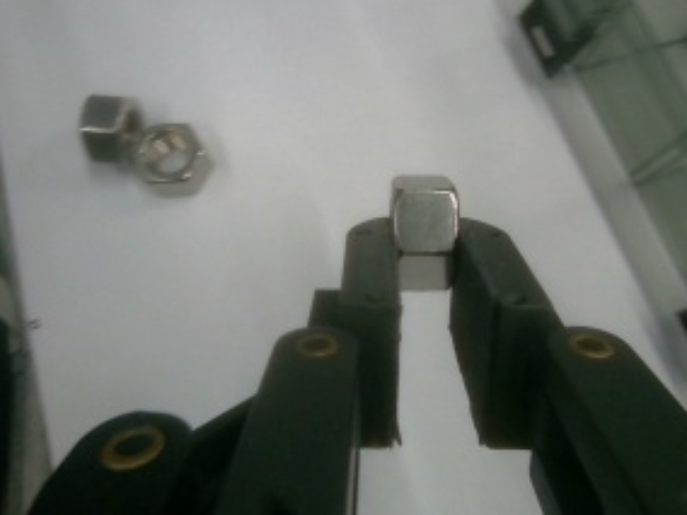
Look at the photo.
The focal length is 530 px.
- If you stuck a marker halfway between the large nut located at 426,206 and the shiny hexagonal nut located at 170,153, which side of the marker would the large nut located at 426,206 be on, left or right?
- right
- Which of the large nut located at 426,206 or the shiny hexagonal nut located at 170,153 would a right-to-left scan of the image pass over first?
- the large nut
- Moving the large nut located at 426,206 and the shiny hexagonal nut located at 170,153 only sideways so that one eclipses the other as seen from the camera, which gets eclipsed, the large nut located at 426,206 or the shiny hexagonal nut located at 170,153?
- the shiny hexagonal nut
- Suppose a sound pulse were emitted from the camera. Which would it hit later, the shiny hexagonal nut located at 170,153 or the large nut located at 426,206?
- the shiny hexagonal nut
